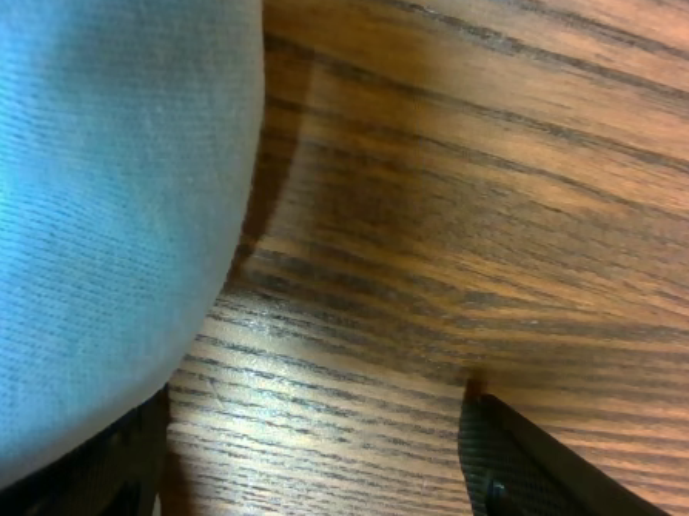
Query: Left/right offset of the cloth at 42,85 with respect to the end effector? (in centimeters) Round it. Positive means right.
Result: -3
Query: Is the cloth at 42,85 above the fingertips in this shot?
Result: yes
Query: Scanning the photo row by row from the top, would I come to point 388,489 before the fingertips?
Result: no
